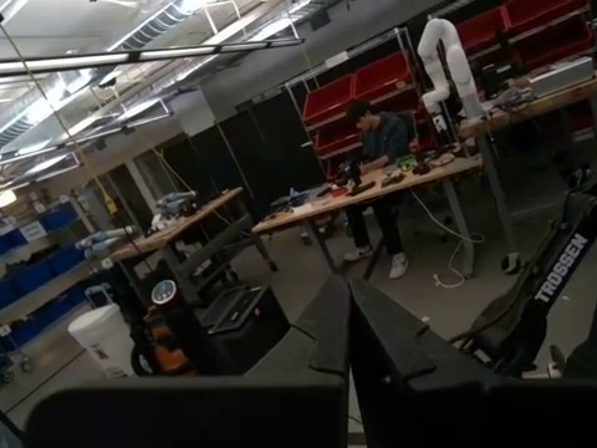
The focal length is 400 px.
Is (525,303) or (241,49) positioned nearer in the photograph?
(525,303)

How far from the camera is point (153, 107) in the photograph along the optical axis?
5.440m

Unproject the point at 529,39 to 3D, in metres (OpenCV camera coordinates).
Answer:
(1.869, -1.497, 3.140)

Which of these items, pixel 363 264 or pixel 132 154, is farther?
pixel 132 154

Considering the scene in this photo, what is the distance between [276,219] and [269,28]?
303.0cm

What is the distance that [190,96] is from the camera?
537.1 centimetres

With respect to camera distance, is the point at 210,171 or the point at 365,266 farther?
the point at 210,171

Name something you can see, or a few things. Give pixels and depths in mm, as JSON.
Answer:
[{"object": "workbench", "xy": [345, 200], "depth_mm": 2760}]

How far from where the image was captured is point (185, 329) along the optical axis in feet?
6.068

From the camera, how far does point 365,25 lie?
4.740 meters

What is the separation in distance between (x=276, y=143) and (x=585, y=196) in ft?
13.376

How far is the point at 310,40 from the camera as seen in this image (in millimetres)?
5005

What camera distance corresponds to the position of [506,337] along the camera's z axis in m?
0.466

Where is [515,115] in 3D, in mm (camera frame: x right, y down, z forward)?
(1159, -581, 2077)

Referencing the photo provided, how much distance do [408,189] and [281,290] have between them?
5.391 feet

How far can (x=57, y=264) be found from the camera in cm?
487.9

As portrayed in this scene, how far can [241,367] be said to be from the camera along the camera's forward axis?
90.39 inches

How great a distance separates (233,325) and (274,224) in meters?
0.956
